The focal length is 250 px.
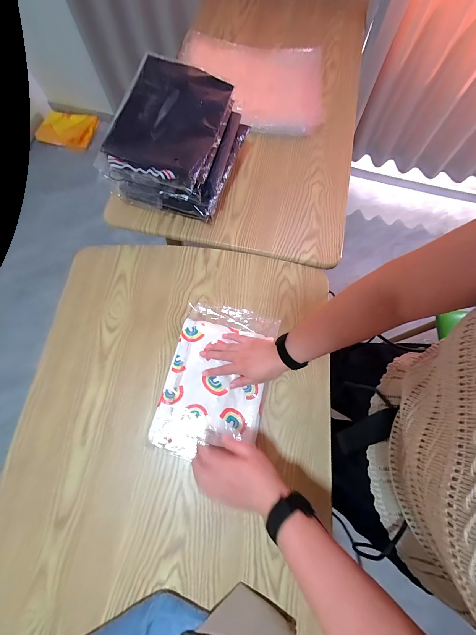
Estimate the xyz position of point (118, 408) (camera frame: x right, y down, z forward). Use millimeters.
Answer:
(-230, 175, 486)

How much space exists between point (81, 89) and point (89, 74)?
0.185 meters

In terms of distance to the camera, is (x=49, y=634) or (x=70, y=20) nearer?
(x=49, y=634)

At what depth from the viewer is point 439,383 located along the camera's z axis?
243 mm

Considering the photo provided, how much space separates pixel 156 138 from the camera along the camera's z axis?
0.507 metres

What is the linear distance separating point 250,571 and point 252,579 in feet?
0.038

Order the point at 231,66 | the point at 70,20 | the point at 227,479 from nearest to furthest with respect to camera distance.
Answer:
the point at 227,479, the point at 231,66, the point at 70,20

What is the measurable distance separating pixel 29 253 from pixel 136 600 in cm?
143.3

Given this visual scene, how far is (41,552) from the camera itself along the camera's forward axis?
0.417 m

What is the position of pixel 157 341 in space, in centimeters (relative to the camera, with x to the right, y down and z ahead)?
(-17.2, 5.1, 53.5)

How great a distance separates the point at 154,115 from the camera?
508 mm

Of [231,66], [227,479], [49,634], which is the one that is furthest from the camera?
[231,66]

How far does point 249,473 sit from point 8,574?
44.0cm

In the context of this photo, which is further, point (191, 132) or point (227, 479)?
point (191, 132)

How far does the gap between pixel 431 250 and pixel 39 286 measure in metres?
1.595

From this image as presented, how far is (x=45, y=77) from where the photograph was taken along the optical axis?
148.4 centimetres

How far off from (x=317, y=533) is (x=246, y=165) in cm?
74.9

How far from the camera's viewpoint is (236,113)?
579 millimetres

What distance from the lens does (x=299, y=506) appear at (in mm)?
378

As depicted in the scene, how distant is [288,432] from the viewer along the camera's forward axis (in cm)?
49.2

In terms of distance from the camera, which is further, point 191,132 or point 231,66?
point 231,66

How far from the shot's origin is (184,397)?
1.579ft

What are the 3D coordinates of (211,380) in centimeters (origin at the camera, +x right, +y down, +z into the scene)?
(-5.1, 12.2, 48.8)
